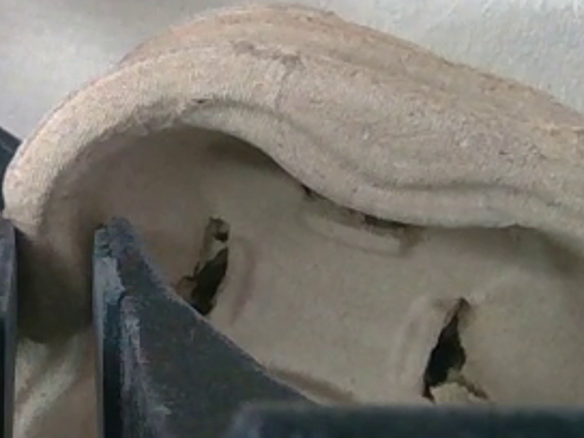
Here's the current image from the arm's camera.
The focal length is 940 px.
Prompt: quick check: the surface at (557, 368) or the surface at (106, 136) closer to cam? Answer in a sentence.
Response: When the surface at (557, 368) and the surface at (106, 136) are compared by distance to the camera, the closer is the surface at (106, 136).

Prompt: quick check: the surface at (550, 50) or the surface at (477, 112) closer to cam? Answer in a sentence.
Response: When the surface at (550, 50) and the surface at (477, 112) are compared by distance to the camera, the closer is the surface at (477, 112).

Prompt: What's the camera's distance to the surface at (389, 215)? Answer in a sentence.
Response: Seen from the camera, the surface at (389, 215) lies at a depth of 13.5 cm.

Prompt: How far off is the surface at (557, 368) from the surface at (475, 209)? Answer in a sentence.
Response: The 3D distance between the surface at (475, 209) and the surface at (557, 368) comes to 4.4 cm.

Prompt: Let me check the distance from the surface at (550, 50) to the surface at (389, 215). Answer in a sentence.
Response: distance from the surface at (550, 50) to the surface at (389, 215) is roughly 9.4 cm

